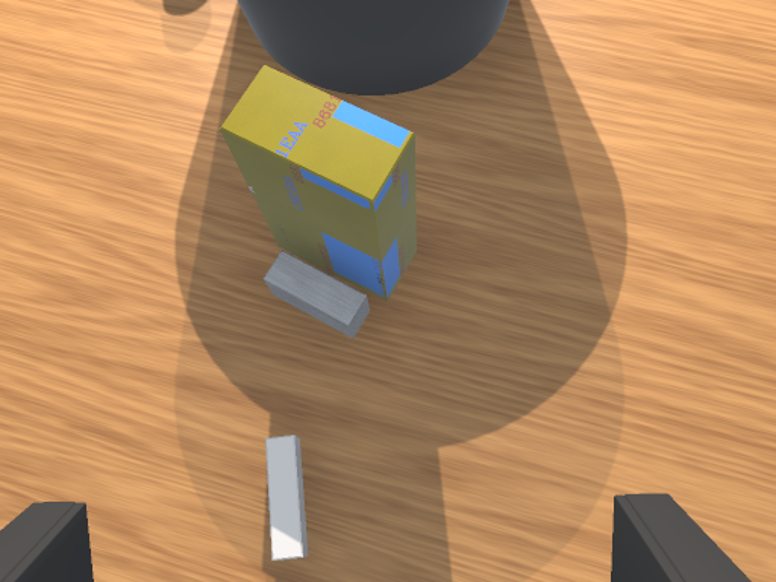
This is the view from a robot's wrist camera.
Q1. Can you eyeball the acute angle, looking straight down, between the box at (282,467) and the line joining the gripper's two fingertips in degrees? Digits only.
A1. 84

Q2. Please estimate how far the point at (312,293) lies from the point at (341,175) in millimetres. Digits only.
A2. 103

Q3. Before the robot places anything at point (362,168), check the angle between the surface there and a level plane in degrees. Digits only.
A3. 0

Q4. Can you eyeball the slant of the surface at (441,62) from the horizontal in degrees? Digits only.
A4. 84

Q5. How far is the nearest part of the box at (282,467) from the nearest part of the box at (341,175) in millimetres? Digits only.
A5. 86

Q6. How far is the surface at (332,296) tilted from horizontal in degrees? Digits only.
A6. 0

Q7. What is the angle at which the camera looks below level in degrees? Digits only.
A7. 72

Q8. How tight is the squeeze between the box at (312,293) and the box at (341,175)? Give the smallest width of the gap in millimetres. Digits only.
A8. 8

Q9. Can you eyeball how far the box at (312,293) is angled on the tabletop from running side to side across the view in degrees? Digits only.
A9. 30

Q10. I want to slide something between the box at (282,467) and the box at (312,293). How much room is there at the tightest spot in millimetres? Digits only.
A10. 59

